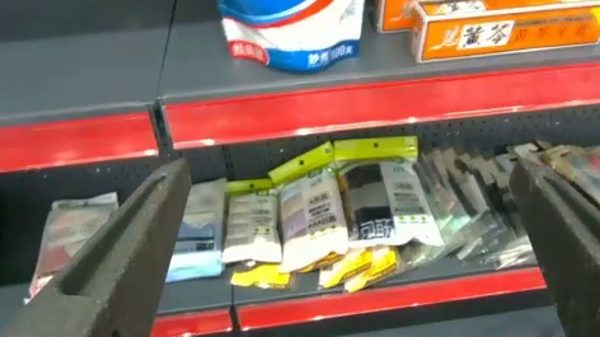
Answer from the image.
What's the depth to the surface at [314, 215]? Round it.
Somewhere near 68 centimeters.
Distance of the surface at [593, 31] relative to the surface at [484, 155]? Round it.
Looks like 44 centimeters.
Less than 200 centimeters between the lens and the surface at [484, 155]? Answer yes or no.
yes
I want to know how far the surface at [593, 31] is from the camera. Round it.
Maybe 38 centimeters.
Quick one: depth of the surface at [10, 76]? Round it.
Somewhere near 41 centimeters.
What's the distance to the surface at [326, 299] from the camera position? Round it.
Looks like 65 centimeters.
